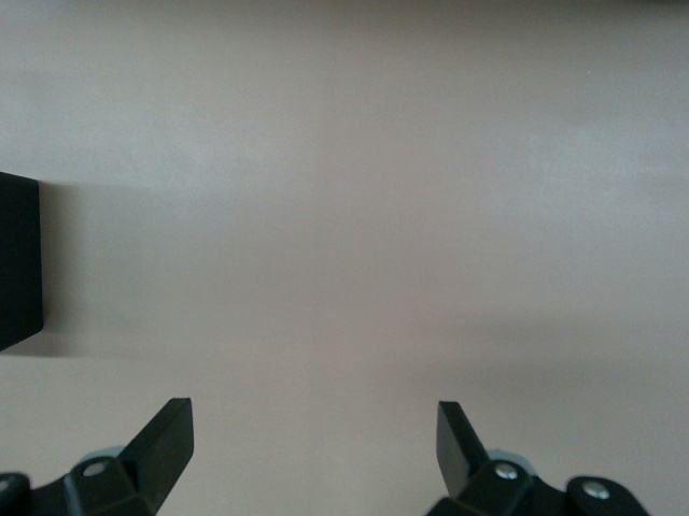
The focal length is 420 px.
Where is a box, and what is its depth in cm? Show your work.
Location: (18, 264)
Endpoints: (22, 176), (22, 340)
Apparent size = 340 - 176 = 164 px
True size ~ 21.7 cm
Distance from the camera = focal length * true size / apparent size = 420 * 21.7 / 164 = 55.6 cm
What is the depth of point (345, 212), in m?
0.579
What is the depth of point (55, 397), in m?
0.607
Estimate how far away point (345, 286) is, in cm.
58.9
